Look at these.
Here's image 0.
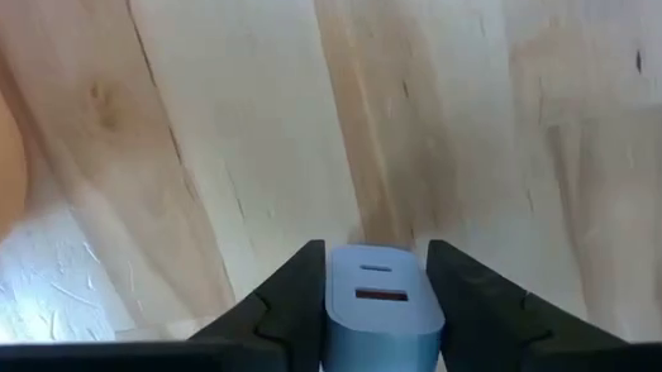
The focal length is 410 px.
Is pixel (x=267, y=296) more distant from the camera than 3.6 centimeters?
Yes.
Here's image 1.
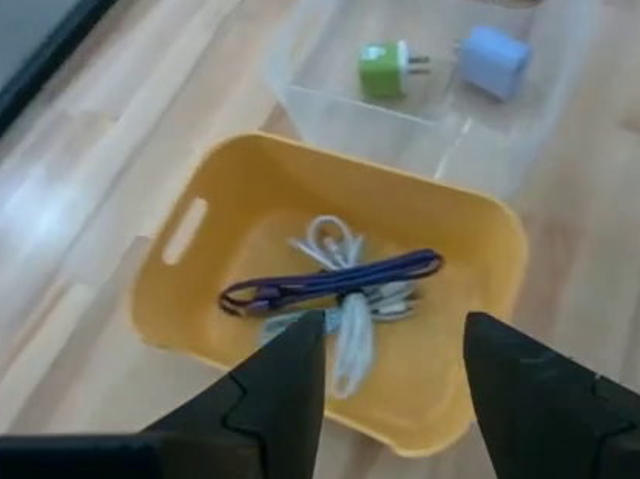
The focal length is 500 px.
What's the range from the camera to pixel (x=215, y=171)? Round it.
That's 33 centimeters.
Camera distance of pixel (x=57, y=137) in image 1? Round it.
Close to 45 centimeters.
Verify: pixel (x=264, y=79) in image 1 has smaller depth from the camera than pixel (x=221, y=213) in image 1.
No.
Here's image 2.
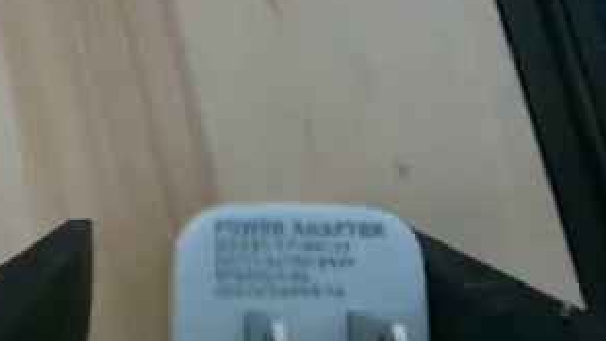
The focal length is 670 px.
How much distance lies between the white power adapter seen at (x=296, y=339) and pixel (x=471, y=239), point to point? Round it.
6 centimeters or so.
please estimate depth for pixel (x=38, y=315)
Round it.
Roughly 7 centimeters from the viewpoint.
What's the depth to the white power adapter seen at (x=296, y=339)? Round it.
Depth: 9 centimeters.
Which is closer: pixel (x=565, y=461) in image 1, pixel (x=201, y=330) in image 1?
Pixel (x=565, y=461) in image 1.
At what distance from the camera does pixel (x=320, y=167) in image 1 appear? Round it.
The depth is 33 centimeters.
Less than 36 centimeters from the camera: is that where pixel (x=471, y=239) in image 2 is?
Yes.
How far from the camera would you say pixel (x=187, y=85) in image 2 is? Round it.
Approximately 14 centimeters.
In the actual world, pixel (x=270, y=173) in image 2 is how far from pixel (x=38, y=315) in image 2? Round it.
It comes to 7 centimeters.
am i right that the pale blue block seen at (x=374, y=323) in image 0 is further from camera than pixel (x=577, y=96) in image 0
No.
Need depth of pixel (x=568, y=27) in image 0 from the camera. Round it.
Estimated at 11 centimeters.
